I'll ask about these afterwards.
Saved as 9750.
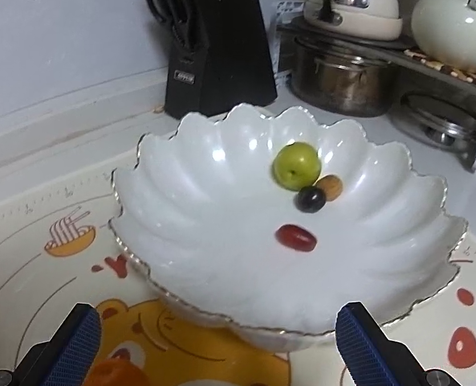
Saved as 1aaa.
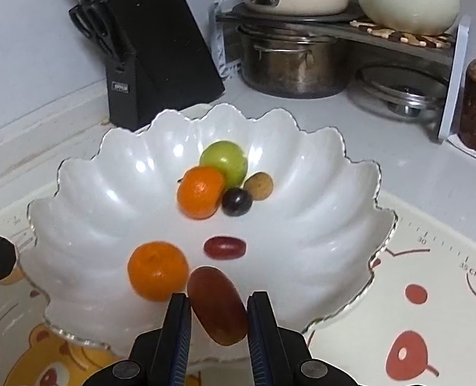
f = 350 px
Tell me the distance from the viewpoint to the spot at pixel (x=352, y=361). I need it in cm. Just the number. 21.6
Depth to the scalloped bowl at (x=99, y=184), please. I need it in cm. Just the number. 32.7
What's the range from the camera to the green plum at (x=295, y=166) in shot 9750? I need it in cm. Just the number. 34.3
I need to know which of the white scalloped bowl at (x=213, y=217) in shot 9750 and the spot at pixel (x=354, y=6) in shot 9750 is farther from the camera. spot at pixel (x=354, y=6) in shot 9750
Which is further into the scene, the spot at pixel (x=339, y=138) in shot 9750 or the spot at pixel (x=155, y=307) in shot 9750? spot at pixel (x=339, y=138) in shot 9750
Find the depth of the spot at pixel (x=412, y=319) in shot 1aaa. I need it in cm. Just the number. 23.8
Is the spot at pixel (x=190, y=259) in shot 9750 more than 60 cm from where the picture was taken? no
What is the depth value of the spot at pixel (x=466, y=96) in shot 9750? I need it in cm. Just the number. 55.6
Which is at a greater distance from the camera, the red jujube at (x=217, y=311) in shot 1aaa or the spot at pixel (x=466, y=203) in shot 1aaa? spot at pixel (x=466, y=203) in shot 1aaa
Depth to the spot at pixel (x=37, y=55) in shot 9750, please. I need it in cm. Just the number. 38.4
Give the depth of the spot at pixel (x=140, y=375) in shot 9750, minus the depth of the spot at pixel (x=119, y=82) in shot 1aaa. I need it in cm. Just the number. -27.7
